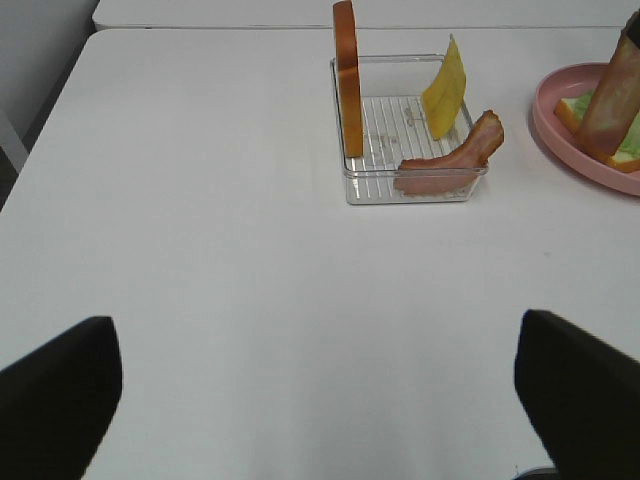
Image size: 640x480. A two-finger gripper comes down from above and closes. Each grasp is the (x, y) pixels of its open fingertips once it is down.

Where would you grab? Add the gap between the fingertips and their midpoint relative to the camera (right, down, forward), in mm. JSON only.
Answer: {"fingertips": [[398, 159], [446, 204]], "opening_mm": 72, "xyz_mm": [101, -36, 484]}

